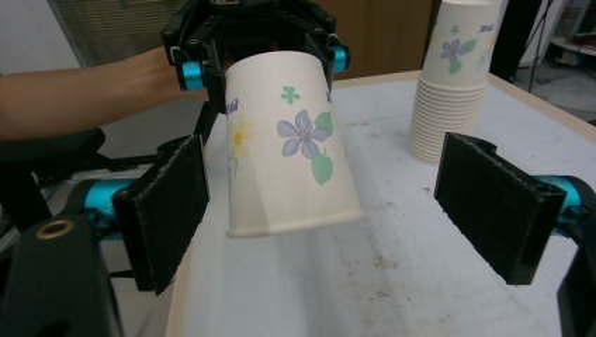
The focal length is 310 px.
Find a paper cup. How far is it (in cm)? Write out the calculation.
Position in the image: (293, 188)
Edges: (267, 54), (296, 229)
Apparent size = √((296 - 267)² + (229 - 54)²) = 177 px
Actual size ≈ 8.2 cm
Distance from the camera = focal length · actual size / apparent size = 310 · 8.2 / 177 = 14.4 cm
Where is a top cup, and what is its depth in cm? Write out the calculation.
Position in the image: (456, 66)
Edges: (433, 34), (492, 47)
Apparent size = √((492 - 433)² + (47 - 34)²) = 60 px
Actual size ≈ 6.2 cm
Distance from the camera = focal length · actual size / apparent size = 310 · 6.2 / 60 = 32.0 cm
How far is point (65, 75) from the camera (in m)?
0.345
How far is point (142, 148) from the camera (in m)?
1.661
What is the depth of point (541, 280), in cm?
24.3
